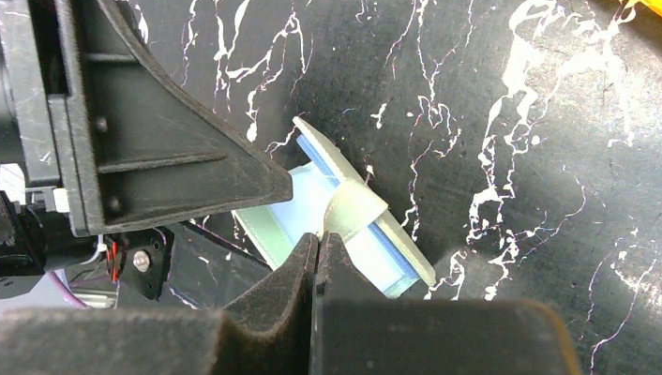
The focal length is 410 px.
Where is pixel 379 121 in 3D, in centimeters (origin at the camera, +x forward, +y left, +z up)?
(25.7, -3.1, 4.2)

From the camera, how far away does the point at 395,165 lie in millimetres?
255

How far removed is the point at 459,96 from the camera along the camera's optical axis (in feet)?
0.765

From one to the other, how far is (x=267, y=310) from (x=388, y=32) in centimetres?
21.4

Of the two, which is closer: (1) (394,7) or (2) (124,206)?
(2) (124,206)

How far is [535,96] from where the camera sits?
0.215 meters

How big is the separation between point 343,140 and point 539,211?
0.413 ft

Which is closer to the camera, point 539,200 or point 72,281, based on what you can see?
point 539,200

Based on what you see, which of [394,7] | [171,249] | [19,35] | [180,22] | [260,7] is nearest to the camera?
[19,35]

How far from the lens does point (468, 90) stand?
0.231 metres

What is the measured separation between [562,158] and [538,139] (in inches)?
0.62

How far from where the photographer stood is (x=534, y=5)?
0.691 feet

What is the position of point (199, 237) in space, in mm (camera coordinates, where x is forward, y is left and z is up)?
(348, 112, -43)

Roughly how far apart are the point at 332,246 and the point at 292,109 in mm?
178

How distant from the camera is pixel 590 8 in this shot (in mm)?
200

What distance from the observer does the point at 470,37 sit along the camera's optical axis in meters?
0.227

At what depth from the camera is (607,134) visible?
0.661 feet

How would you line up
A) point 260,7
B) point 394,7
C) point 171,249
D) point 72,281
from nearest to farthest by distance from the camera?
point 394,7 → point 260,7 → point 171,249 → point 72,281

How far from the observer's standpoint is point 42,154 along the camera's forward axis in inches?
5.78

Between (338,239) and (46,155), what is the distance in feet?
0.357

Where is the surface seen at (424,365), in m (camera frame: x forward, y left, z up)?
(0.030, -0.007, -0.013)

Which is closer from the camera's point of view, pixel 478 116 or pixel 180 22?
pixel 478 116

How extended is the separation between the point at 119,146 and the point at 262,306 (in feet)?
0.351
